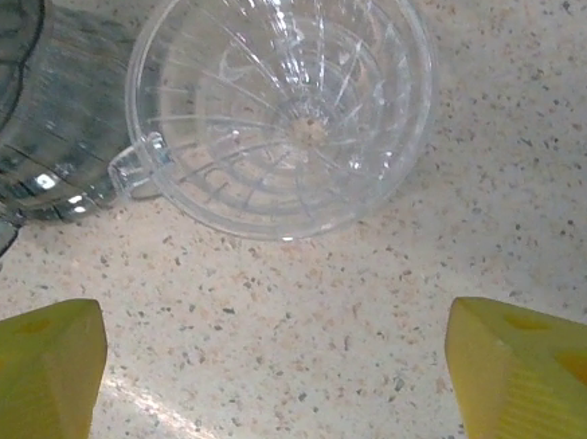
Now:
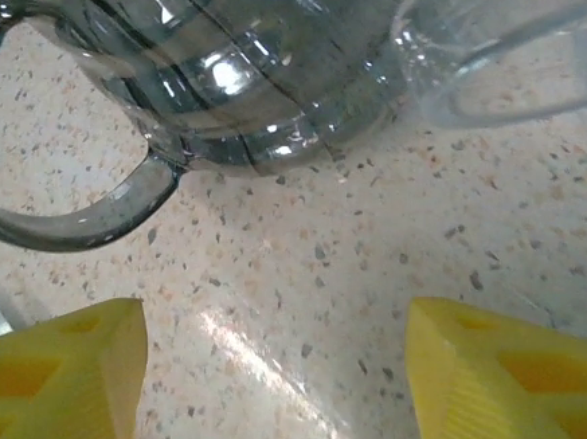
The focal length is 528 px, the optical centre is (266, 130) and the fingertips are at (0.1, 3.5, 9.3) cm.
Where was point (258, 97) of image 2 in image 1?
[60, 188]
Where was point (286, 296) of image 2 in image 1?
[87, 286]
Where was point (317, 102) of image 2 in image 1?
[93, 186]
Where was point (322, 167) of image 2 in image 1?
[101, 214]
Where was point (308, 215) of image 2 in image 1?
[95, 241]
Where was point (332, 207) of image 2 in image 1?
[108, 235]
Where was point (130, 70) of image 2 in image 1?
out of view
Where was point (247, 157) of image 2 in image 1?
[58, 215]
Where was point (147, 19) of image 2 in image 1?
[2, 163]
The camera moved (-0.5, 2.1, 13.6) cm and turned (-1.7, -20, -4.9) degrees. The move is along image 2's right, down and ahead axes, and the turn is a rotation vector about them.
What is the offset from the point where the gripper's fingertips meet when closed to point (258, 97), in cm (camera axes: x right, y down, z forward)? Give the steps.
In image 1: (60, 188)
Lens distortion: small
Without the rotation = (60, 188) rotated by (1.7, 20, 4.9) degrees = (251, 160)
Parallax in y = 160 - 97 = 63 px
Pixels from centre = 160 - 130 = 30 px
Depth = (focal length · move down - pixels from centre · move ahead) / parallax = (528 · 2.1 - 30 · 13.6) / 63 = (1108.8 - 408) / 63 = 700.8 / 63 = 11.1 cm
Right of the camera = (x - centre x) · depth / focal length = (258 - 266) · 11.1 / 528 = -0.2 cm
Down from the camera = (y - centre y) · depth / focal length = (97 - 130) · 11.1 / 528 = -0.7 cm
From the fingertips = (right, down, depth) - fingertips = (-0.2, -0.7, 11.1) - (0.1, 3.5, 9.3) = (-0.3, -4.2, 1.8) cm
Between the fingers? no
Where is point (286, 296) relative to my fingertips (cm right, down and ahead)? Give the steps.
In image 1: (87, 286)
Lens distortion: small
Without the rotation = (87, 286) rotated by (1.7, 20, 4.9) degrees = (267, 254)
Parallax in y = 254 - 296 = -42 px
Pixels from centre = 254 - 130 = 124 px
Depth = (focal length · move down - pixels from centre · move ahead) / parallax = (528 · 2.1 - 124 · 13.6) / (-42) = (1108.8 - 1686.4) / (-42) = -577.6 / (-42) = 13.8 cm
Right of the camera = (x - centre x) · depth / focal length = (286 - 266) · 13.8 / 528 = 0.5 cm
Down from the camera = (y - centre y) · depth / focal length = (296 - 130) · 13.8 / 528 = 4.3 cm
From the fingertips = (right, down, depth) - fingertips = (0.5, 4.3, 13.8) - (0.1, 3.5, 9.3) = (0.4, 0.8, 4.5) cm
Between the fingers? no
